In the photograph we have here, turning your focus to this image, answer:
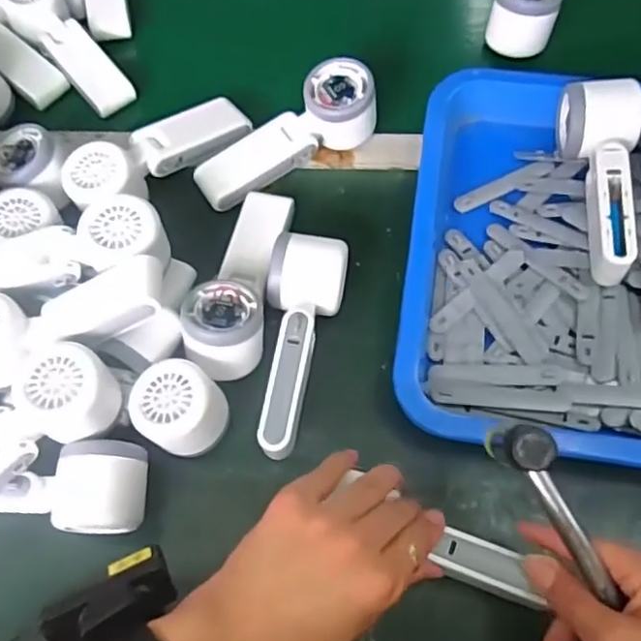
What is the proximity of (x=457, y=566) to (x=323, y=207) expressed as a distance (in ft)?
1.01

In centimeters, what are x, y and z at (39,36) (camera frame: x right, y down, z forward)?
(-27.1, -27.3, 60.0)

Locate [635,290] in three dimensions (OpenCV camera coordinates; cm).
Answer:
(24.1, -2.2, 49.1)

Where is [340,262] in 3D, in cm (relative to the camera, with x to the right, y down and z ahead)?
(1.4, -4.2, 45.8)

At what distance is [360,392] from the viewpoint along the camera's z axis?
47.4cm

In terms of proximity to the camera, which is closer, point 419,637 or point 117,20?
point 419,637

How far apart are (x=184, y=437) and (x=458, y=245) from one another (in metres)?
0.27

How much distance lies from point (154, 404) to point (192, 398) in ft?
0.09

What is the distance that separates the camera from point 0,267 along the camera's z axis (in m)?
0.46

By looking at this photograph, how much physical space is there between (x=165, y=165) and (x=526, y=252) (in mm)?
304

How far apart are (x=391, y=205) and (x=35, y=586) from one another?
0.42m

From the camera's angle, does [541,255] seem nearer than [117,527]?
No

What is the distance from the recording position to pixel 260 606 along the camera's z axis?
12.26 inches

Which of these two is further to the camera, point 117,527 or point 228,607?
point 117,527

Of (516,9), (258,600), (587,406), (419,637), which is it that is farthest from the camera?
(516,9)

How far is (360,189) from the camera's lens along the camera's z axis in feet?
1.82

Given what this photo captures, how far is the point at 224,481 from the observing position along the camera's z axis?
1.491 ft

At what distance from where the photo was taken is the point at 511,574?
0.37 meters

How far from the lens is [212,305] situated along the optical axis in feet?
1.46

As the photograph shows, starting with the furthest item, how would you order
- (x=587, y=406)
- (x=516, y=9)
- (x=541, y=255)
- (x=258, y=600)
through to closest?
1. (x=516, y=9)
2. (x=541, y=255)
3. (x=587, y=406)
4. (x=258, y=600)

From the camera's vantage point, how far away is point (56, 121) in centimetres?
61.2

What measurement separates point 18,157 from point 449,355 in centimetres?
38.4

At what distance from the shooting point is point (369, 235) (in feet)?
1.75
